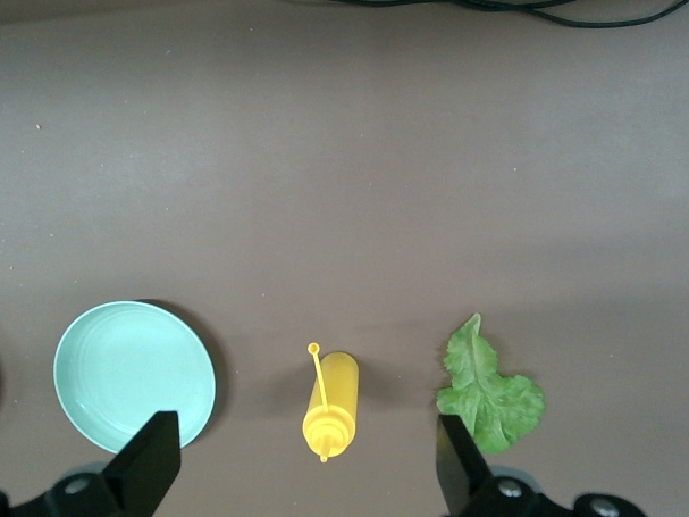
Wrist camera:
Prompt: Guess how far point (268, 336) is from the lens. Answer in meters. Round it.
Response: approximately 0.53 m

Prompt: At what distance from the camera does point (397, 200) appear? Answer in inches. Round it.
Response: approximately 19 in

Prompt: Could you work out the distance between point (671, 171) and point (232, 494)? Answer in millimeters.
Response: approximately 646 mm

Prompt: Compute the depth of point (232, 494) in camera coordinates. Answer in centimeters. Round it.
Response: approximately 56 cm

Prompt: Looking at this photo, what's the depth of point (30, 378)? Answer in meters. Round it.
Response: approximately 0.55 m

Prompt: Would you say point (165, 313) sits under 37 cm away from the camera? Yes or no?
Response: no

